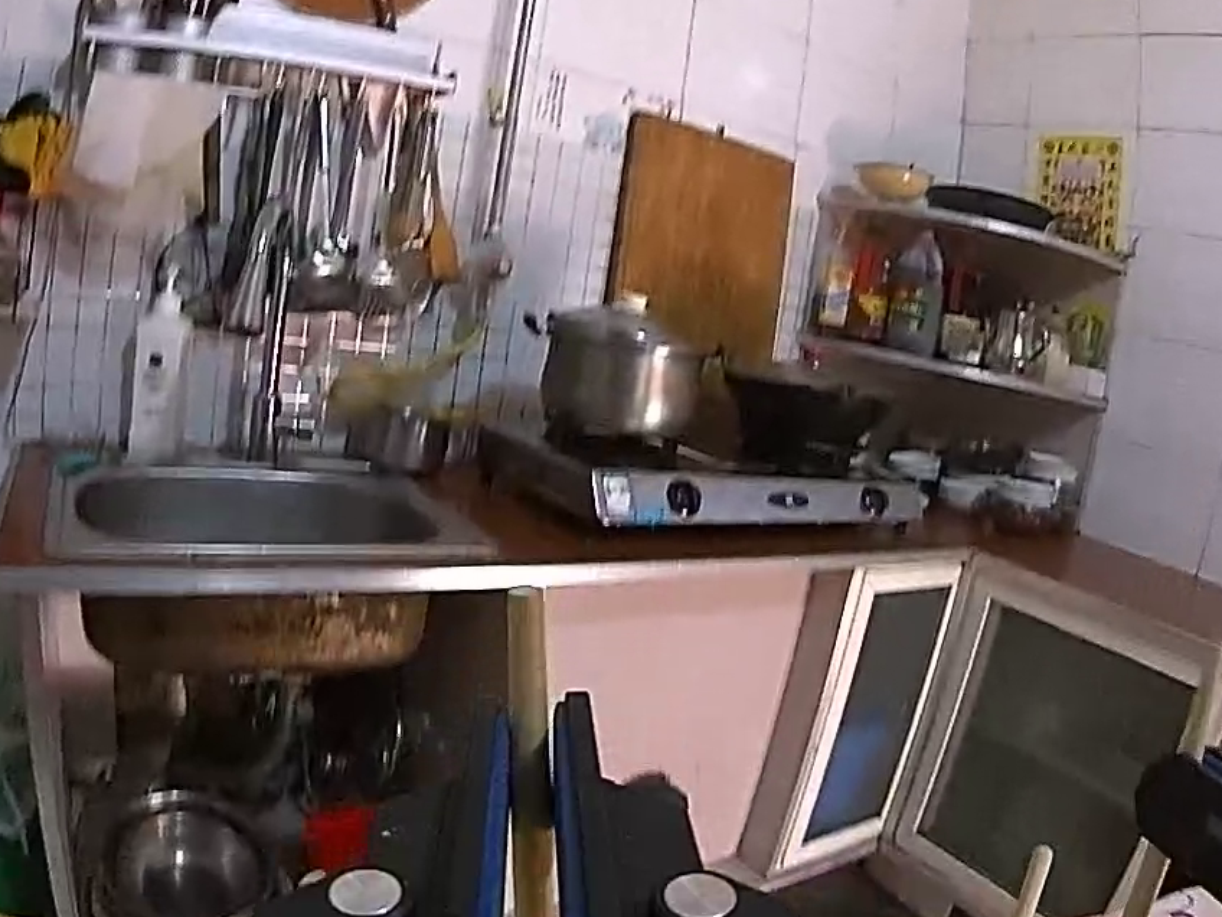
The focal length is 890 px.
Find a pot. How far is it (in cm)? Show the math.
Location: (620, 377)
Edges: (541, 391), (712, 357)
Apparent span = √((712 - 541)² + (391 - 357)²) = 174 px
Actual span ≈ 26.2 cm
Depth = focal length × actual span / apparent span = 890 × 26.2 / 174 = 134.0 cm
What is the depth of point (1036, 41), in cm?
180.3
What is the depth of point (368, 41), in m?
1.277
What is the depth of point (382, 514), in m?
1.159
